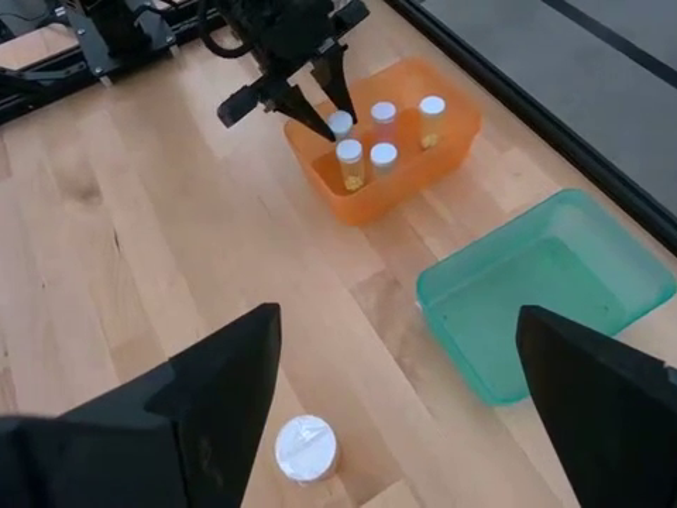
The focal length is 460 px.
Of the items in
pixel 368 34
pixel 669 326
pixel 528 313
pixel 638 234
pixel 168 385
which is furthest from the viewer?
pixel 368 34

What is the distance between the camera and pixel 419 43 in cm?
64.9

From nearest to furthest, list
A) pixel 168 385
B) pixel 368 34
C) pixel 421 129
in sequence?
pixel 168 385, pixel 421 129, pixel 368 34

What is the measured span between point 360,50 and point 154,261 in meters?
0.409

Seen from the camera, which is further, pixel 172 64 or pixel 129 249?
pixel 172 64

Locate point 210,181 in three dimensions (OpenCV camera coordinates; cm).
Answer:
(-15.6, -8.9, 56.9)

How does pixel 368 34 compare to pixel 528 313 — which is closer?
pixel 528 313

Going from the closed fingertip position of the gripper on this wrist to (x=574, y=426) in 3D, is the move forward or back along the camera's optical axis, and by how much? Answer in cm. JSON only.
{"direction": "back", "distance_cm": 2.6}

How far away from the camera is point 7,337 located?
1.630ft

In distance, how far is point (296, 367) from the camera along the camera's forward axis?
439 millimetres

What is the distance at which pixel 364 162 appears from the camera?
1.768 feet

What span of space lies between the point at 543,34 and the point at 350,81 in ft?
5.523

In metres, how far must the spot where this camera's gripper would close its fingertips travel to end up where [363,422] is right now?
0.325

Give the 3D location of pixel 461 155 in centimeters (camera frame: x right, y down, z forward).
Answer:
(14.0, -11.1, 51.3)

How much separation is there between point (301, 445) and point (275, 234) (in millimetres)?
245

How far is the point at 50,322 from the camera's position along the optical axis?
0.499m

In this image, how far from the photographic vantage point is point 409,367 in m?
0.425

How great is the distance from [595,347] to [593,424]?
1.3 centimetres

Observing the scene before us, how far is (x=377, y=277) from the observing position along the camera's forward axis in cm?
47.5

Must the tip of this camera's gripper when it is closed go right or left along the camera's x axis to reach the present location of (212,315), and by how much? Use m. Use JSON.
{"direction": "left", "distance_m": 0.144}

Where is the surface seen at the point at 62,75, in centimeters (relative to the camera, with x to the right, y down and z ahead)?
(-40.0, -25.9, 67.6)

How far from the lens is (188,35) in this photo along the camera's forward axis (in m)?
0.712

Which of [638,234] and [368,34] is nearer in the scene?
[638,234]

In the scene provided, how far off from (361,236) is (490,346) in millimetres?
176

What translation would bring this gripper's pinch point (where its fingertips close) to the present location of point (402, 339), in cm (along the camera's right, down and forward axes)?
(4.7, 6.4, 33.1)

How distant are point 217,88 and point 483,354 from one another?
50.6 centimetres

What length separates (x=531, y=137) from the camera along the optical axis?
0.537 meters
